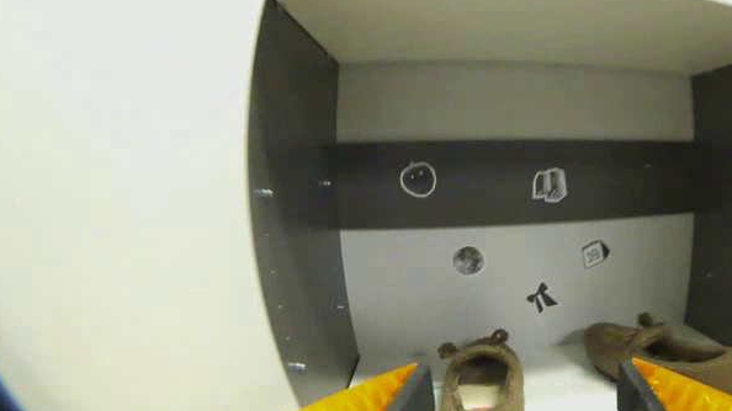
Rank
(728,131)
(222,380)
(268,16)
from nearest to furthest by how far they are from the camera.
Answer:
(222,380) → (268,16) → (728,131)

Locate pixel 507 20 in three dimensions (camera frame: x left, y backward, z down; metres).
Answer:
(-0.117, -0.310, -0.196)

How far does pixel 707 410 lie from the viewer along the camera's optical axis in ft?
0.225

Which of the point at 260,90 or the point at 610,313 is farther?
the point at 610,313

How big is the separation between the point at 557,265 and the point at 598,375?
177mm

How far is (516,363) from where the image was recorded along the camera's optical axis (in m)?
0.372

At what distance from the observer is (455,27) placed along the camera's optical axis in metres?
0.346

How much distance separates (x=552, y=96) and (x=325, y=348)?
1.435 ft

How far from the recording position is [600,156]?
0.437 metres

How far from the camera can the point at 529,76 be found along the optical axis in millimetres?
447

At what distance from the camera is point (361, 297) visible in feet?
1.698

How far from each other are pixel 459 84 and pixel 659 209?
341 mm

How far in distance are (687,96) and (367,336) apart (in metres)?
0.603

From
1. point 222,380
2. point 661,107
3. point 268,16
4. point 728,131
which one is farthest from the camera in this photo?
point 661,107

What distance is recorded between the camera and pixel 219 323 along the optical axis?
0.192 metres

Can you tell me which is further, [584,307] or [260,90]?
[584,307]

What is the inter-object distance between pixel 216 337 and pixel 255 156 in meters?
0.145

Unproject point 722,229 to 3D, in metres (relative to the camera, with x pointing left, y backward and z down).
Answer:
(-0.447, -0.351, 0.045)

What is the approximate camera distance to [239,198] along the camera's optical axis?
0.228 metres

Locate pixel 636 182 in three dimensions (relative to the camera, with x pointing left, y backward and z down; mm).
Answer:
(-353, -429, -32)

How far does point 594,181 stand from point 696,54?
0.233m

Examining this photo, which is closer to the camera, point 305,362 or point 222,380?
point 222,380

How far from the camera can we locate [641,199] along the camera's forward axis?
16.94 inches
